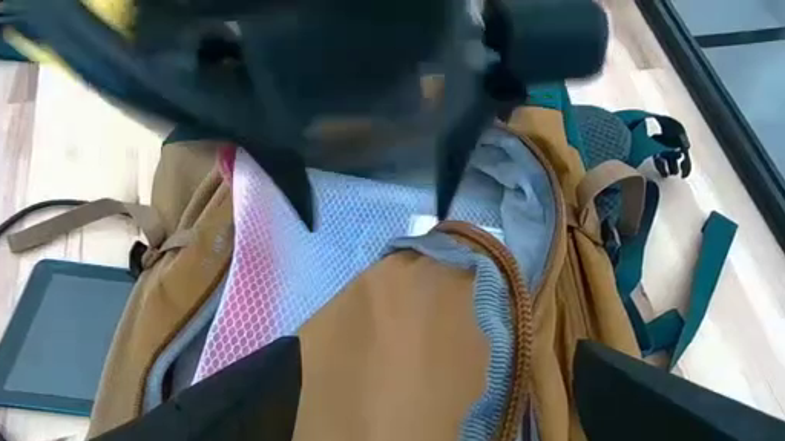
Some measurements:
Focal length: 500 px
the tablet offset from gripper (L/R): left by 258 mm
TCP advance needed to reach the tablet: 213 mm
